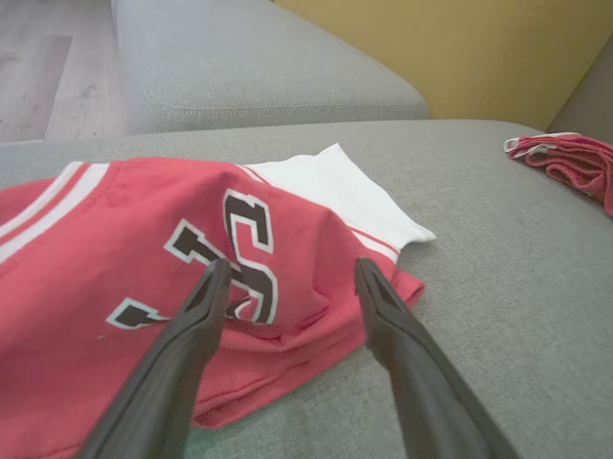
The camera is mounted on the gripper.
Please tell me whether the surface at (458, 229) or the surface at (543, 333) is farther from the camera. surface at (458, 229)
Please tell me whether the surface at (543, 361) or the surface at (265, 48) is farther from the camera. surface at (265, 48)
Please tell me whether the surface at (488, 327) or the surface at (327, 98) is farther from the camera. surface at (327, 98)
What's the camera depth reading for the surface at (488, 180) (mm)? Just the number. 316
What is the Euclidean distance between the surface at (327, 98) and the surface at (488, 327) (mm)? Just the number. 462
Let me check the distance from the surface at (543, 361) to the surface at (458, 229). I need it in mm. Just the number. 104
Based on this photo, what's the distance between the surface at (543, 333) and the surface at (488, 180) (mm)? Just the number. 174
